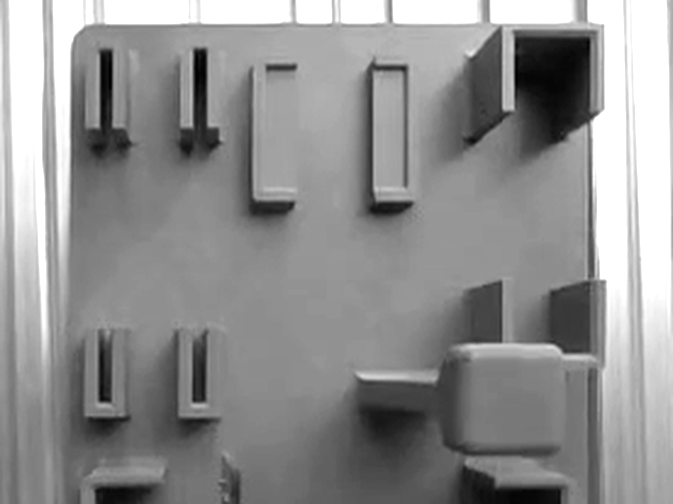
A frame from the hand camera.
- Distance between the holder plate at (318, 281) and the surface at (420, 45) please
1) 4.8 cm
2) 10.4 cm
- 2
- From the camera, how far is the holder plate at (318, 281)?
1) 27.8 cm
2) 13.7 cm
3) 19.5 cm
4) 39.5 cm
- 4
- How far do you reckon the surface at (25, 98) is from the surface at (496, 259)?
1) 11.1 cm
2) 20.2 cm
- 2
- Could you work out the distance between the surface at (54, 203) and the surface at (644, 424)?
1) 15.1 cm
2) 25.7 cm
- 2
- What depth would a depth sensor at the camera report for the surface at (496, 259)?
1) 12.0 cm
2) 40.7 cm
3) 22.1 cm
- 2
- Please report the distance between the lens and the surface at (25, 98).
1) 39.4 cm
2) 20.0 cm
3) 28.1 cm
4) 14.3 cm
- 1
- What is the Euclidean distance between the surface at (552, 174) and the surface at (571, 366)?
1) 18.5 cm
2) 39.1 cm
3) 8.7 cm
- 3
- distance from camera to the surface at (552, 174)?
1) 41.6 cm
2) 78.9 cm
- 1
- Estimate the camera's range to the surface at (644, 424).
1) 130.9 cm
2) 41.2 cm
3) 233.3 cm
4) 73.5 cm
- 2
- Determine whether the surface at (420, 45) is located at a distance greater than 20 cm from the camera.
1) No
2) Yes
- 2
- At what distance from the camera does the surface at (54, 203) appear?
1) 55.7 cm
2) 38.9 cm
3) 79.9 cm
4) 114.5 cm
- 2
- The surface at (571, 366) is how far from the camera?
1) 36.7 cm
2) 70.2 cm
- 1
